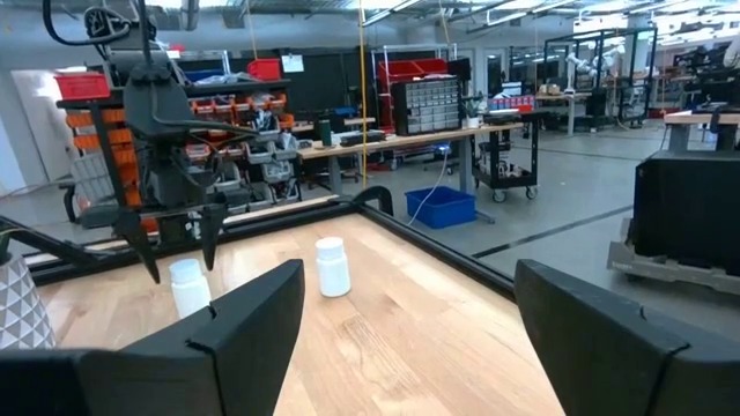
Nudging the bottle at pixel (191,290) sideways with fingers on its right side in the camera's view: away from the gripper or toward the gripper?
Away from the gripper.

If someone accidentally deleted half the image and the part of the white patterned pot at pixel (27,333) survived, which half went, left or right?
Right.

